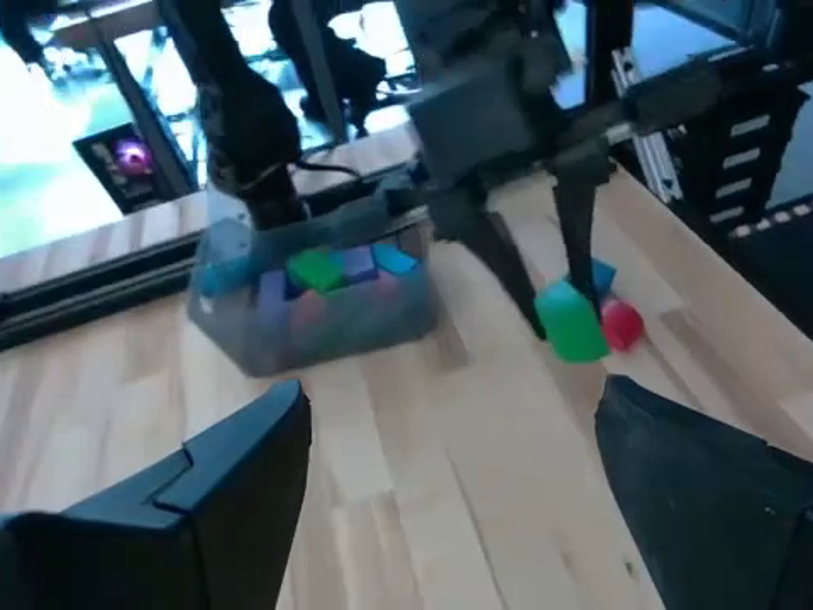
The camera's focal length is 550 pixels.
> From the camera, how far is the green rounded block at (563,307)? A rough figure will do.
26 centimeters
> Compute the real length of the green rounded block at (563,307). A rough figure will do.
4 centimeters
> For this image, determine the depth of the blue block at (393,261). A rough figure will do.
49 centimeters
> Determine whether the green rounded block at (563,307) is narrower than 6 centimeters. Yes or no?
yes
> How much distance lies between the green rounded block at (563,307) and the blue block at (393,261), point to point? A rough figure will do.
25 centimeters
